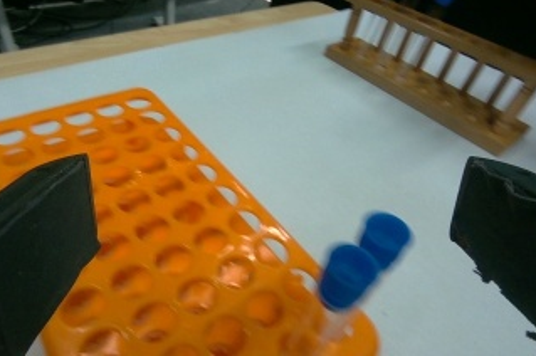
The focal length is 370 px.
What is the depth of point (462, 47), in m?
0.357
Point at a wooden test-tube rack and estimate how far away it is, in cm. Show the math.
Position in the image: (489, 125)
Endpoints: (423, 111), (457, 29)
Size in the image = sqrt((457 - 423)^2 + (111 - 29)^2) = 89 px
Real size ≈ 8.9 cm
Depth = focal length * real size / size in the image = 370 * 8.9 / 89 = 37.0 cm
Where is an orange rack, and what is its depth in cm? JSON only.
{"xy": [195, 284], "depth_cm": 17.4}
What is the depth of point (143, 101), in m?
0.307
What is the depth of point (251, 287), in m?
0.175
